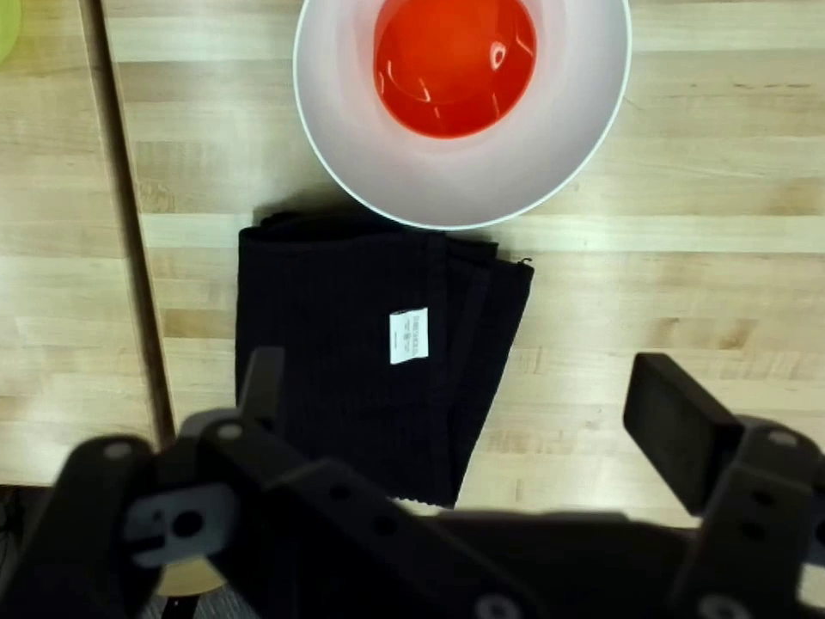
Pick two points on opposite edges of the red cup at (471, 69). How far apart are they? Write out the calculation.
Actual size ≈ 9.0 cm
Endpoints: (373, 69), (533, 69)
Size in the image = 533 − 373 = 160 px
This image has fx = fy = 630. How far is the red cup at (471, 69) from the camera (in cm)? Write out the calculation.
Distance from the camera = focal length × actual size ÷ size in the image = 630 × 9.0 ÷ 160 = 35.4 cm
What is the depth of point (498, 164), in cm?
39.9
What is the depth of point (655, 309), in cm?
46.1
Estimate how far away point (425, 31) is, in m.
0.36
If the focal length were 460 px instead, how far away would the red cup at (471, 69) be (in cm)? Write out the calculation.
Distance from the camera = focal length × actual size ÷ size in the image = 460 × 9.0 ÷ 160 = 25.9 cm
